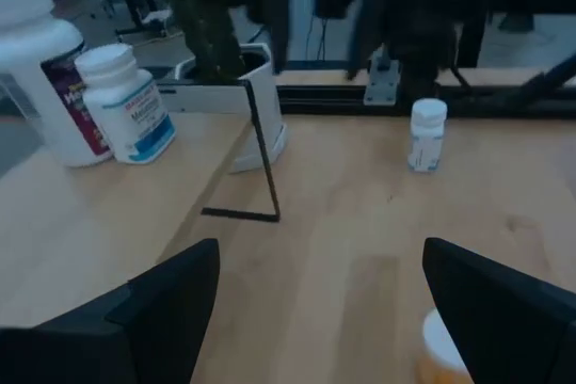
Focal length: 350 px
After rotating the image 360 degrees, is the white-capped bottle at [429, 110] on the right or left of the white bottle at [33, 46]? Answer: right
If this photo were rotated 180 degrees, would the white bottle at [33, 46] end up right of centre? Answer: yes
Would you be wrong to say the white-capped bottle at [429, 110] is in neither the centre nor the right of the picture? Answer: yes
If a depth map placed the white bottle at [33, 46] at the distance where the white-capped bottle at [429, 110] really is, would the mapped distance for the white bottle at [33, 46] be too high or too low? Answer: too high
